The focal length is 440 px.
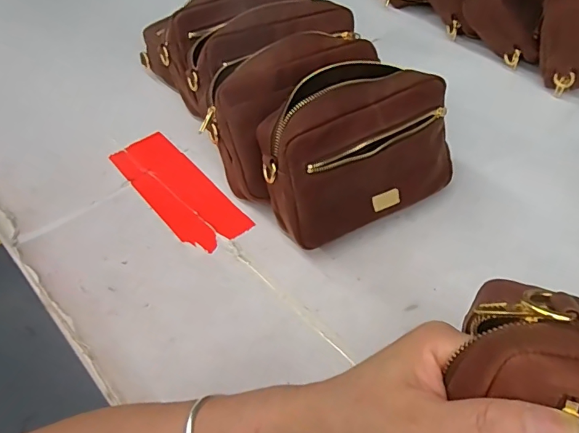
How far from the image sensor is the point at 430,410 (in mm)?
190

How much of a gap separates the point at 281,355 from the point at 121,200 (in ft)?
0.806

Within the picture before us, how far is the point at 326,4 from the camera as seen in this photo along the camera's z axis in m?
0.506

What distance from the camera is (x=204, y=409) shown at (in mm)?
262

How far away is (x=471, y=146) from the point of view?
0.519 metres

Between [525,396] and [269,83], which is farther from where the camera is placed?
[269,83]

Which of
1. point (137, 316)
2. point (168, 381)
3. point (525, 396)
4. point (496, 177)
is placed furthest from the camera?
point (496, 177)

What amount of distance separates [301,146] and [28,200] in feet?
1.012

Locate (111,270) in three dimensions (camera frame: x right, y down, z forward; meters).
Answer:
(-0.167, 0.051, 0.417)

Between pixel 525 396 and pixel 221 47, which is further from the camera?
pixel 221 47

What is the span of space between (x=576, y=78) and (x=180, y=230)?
535 millimetres

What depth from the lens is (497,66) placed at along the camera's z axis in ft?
2.120

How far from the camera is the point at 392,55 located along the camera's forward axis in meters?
0.628

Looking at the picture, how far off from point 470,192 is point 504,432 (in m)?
0.351

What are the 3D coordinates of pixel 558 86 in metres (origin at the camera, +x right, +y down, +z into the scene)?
(0.355, -0.172, 0.584)

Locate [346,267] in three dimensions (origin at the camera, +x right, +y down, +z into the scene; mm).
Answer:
(55, 49, 426)

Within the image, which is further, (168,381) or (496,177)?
(496,177)

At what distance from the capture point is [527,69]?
64.9 centimetres

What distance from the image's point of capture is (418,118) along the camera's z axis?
0.396 meters

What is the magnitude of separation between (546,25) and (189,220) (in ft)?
1.659

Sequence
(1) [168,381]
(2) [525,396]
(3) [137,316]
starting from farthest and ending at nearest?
(3) [137,316]
(1) [168,381]
(2) [525,396]

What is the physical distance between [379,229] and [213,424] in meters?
0.262

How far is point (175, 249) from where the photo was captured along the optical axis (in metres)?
0.436
